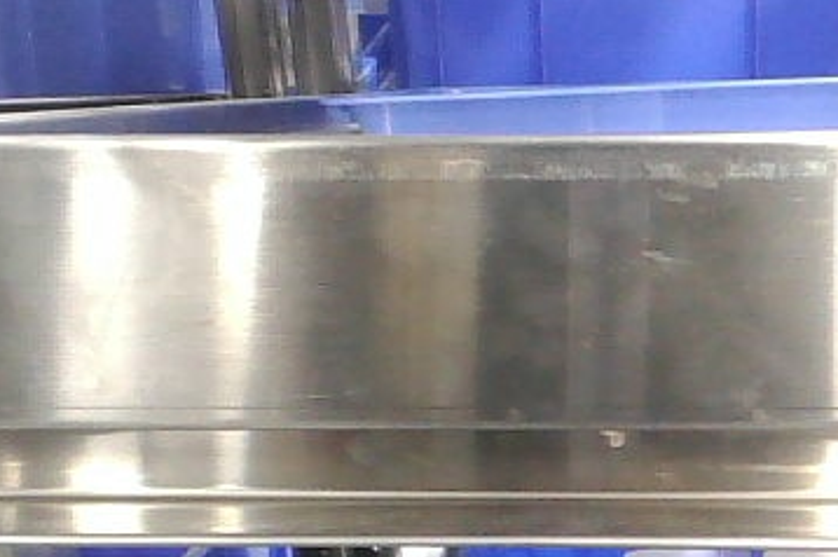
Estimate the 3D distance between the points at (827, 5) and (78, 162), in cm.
57.7
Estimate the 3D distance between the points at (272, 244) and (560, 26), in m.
0.521
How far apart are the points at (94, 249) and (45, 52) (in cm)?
62.3
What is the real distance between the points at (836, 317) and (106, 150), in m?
0.171
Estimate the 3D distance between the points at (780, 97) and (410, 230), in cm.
27.8
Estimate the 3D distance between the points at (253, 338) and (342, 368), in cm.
2.2
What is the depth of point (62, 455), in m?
0.315
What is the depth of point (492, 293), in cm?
26.8
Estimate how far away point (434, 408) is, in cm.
27.5
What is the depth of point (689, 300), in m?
0.265
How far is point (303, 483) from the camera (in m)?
0.313
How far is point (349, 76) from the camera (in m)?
1.036
